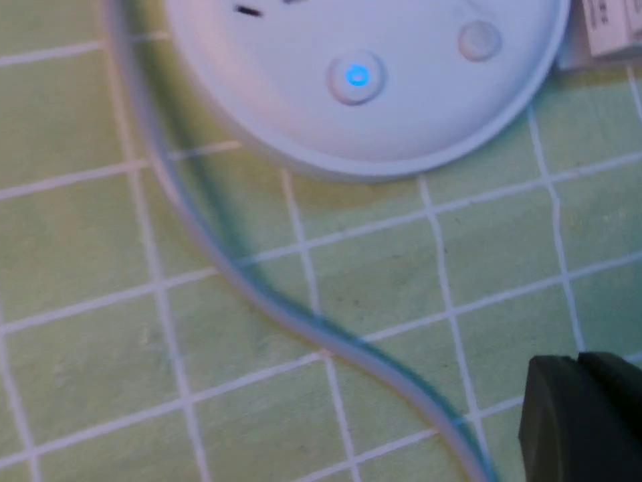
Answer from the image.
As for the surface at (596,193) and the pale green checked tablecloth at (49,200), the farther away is the surface at (596,193).
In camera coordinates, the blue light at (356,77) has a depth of 7.4 inches.
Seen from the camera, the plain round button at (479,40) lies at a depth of 7.8 inches.
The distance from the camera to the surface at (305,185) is 8.3 inches.
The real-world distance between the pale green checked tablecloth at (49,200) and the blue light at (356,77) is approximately 4.1 inches.
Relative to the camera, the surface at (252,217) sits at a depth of 8.2 inches.
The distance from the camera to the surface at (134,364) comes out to 7.9 inches.
